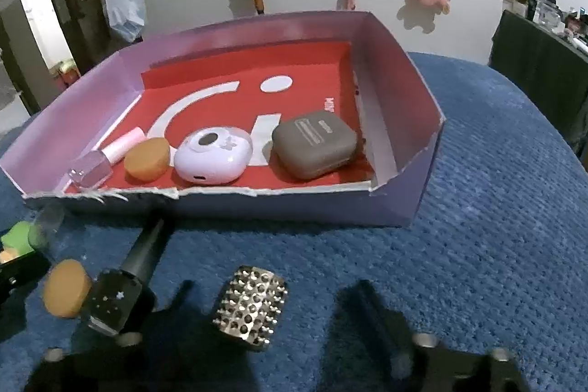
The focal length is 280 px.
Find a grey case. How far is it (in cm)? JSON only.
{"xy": [313, 146], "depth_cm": 16.0}
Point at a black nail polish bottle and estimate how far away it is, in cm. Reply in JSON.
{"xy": [129, 283], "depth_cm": 12.0}
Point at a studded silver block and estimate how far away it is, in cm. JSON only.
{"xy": [251, 308], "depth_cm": 10.3}
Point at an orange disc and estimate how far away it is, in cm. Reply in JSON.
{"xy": [65, 294], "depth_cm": 12.4}
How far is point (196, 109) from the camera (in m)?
0.257
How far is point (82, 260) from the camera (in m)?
0.157
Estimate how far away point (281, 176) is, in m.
0.175
